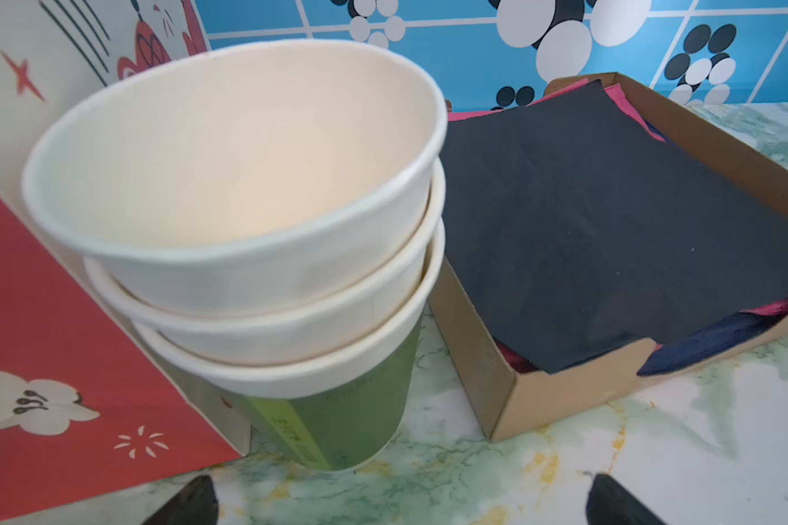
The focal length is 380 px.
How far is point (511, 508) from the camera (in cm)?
16.4
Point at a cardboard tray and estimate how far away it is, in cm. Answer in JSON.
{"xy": [516, 401], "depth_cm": 15.2}
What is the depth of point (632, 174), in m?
0.239
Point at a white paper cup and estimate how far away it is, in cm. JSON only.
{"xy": [238, 176], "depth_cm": 12.5}
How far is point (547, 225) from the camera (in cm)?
20.8
